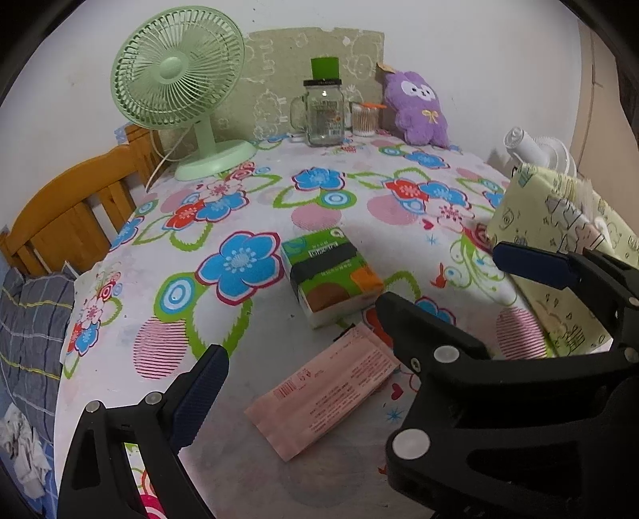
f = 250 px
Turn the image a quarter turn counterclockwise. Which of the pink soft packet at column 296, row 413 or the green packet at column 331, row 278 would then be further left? the green packet
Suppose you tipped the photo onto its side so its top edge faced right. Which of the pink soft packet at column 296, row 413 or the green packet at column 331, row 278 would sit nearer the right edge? the green packet
